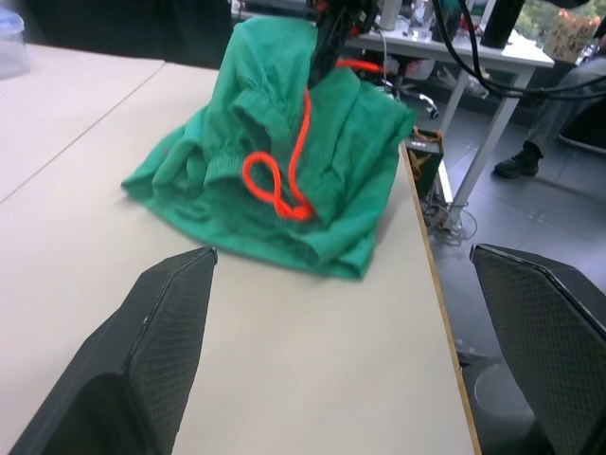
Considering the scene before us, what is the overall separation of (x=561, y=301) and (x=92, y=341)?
0.270 feet

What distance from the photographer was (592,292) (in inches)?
2.66

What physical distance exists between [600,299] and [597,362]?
0.040 ft

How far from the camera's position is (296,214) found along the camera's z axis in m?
0.307

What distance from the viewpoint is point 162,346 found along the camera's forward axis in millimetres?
66

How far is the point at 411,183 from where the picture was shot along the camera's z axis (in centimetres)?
39.8

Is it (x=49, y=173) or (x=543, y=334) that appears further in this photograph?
(x=49, y=173)

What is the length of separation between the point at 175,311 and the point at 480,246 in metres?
0.078

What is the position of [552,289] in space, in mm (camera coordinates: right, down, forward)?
(48, 12, 70)

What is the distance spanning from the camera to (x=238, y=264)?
281mm

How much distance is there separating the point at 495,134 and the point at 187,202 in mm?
1088

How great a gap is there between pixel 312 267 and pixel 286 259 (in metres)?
0.022

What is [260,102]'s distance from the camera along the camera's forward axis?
11.85 inches

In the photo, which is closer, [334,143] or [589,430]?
[589,430]

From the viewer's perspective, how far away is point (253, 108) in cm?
29.8

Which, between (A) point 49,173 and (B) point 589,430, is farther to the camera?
(A) point 49,173

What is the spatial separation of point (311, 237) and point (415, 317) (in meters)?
0.097

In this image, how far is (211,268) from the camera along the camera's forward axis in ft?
0.314

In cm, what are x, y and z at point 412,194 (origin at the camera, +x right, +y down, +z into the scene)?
(11.2, -3.3, 38.1)

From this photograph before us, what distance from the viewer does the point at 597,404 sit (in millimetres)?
61

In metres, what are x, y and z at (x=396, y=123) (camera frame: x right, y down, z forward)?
(0.085, -0.094, 0.338)
